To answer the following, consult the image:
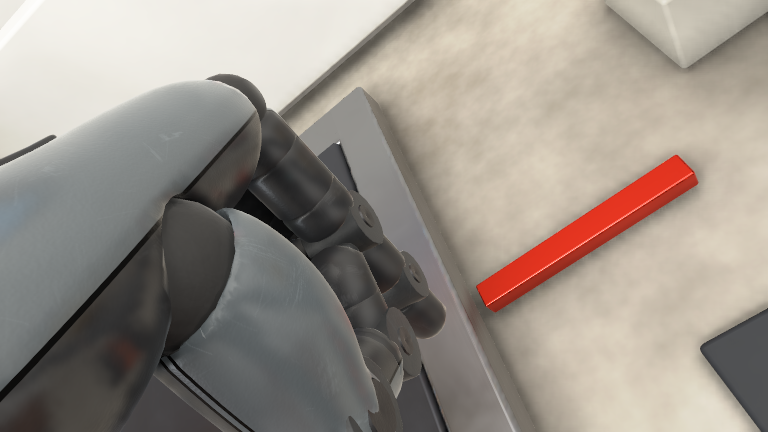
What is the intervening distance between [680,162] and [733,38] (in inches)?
4.85

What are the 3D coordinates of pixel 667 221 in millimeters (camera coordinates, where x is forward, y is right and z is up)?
(411, 206, -4)

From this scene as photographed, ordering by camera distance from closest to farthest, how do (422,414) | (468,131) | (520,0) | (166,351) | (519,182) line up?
(166,351) → (422,414) → (519,182) → (468,131) → (520,0)

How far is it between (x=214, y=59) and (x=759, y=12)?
540 mm

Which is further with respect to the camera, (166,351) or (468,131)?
(468,131)

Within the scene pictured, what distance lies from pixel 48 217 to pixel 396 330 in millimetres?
90

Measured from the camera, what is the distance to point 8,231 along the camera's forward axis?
0.209 feet

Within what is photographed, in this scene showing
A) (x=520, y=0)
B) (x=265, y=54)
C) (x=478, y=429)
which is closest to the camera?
(x=478, y=429)

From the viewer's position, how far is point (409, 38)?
0.69 m

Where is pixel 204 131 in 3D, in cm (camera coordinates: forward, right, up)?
(10.2, -3.3, 1.5)

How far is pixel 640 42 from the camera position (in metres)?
0.49

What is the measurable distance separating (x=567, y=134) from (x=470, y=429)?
0.26 m

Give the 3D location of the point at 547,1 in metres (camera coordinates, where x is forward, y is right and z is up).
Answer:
(0.577, 0.167, 0.219)

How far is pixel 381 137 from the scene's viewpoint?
0.57m

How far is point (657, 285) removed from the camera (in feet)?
1.30

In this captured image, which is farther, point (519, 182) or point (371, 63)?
point (371, 63)

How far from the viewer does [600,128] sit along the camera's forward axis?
1.564 ft

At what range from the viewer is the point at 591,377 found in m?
0.40

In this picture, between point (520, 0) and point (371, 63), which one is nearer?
point (520, 0)

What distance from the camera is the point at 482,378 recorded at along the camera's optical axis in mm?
398

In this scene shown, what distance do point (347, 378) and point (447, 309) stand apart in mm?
347

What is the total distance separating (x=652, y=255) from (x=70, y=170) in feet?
1.34

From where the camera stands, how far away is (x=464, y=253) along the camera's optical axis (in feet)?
1.65
